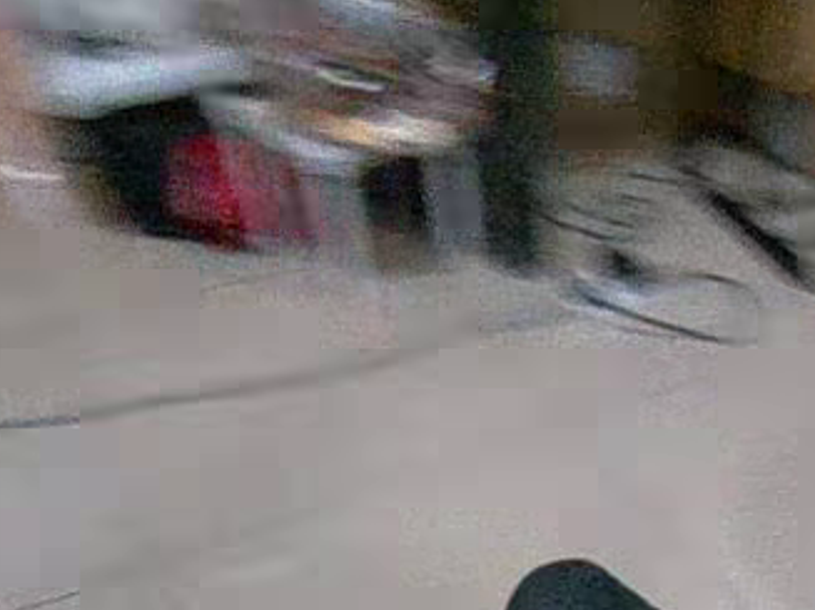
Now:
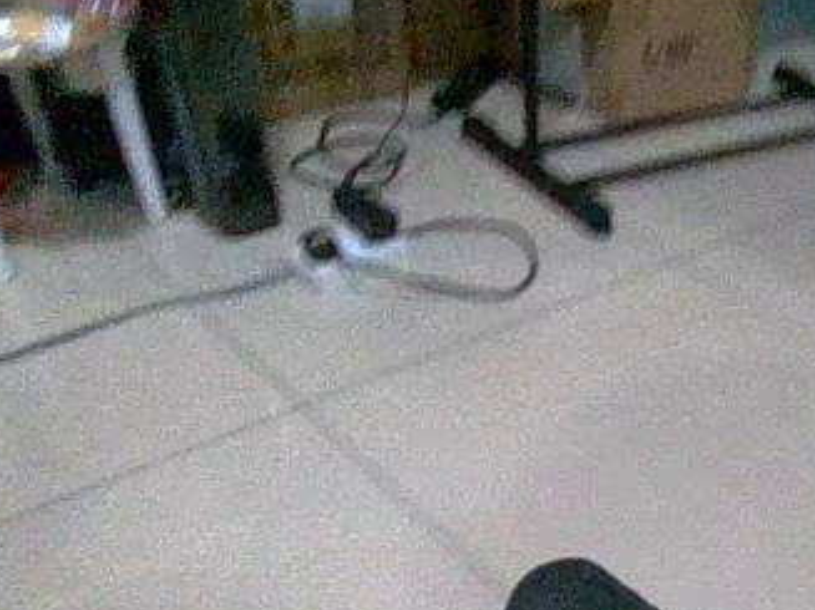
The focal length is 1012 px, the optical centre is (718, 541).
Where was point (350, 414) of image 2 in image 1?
[608, 431]
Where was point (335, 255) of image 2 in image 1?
[599, 299]
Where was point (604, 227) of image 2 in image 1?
out of view
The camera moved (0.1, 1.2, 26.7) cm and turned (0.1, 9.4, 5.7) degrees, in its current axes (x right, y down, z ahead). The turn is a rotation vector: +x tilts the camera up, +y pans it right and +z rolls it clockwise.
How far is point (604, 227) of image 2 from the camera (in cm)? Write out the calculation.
Same point in image 1: out of view, so can't triangulate
Estimated depth ≈ 133.7 cm
